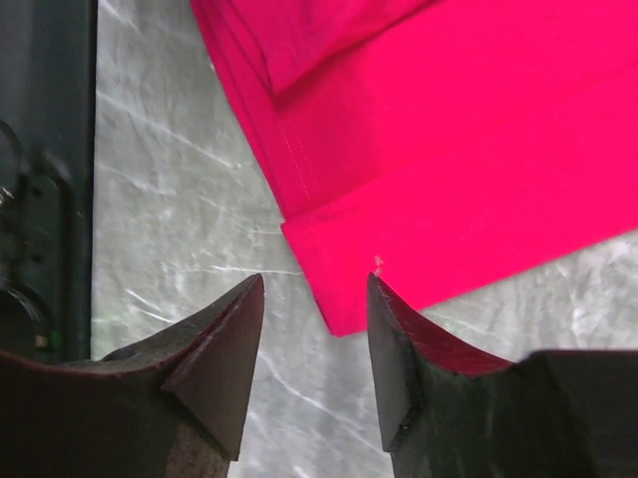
Prompt: I need the actual distance from pixel (x=341, y=340) to pixel (x=244, y=128), not the on-screen one. No need to be exact. Reply in plain English.
Response: ~13cm

Prompt: I need the actual distance from pixel (x=582, y=56) to pixel (x=125, y=79), not the on-screen one. No need to be exact. Reply in plain English.
Response: ~24cm

Prompt: I need the actual distance from pixel (x=578, y=342) to pixel (x=182, y=462), not the on-screen one. No need to be exact. Reply in plain English.
Response: ~21cm

Prompt: I'd like the distance from the camera to pixel (x=125, y=79). No need to be exact. Reply in plain English.
Response: Looks like 22cm.

Prompt: How far into the scene is pixel (x=68, y=194), counting from the camera? No need to be exact. Reply in plain English.
Response: It's about 24cm away.

